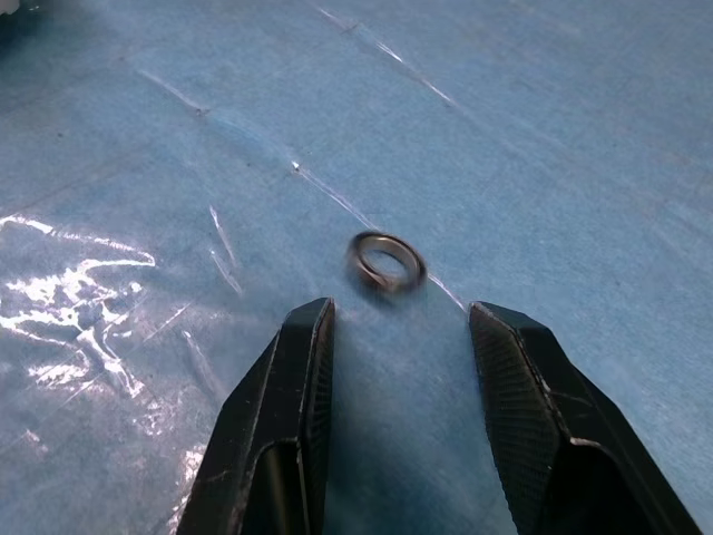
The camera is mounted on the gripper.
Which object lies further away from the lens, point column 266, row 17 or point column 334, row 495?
point column 266, row 17

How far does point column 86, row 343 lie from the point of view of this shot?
roughly 9.8 cm

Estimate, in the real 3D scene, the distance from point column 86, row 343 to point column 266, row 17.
roughly 13.8 cm

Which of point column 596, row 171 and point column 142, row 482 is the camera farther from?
point column 596, row 171

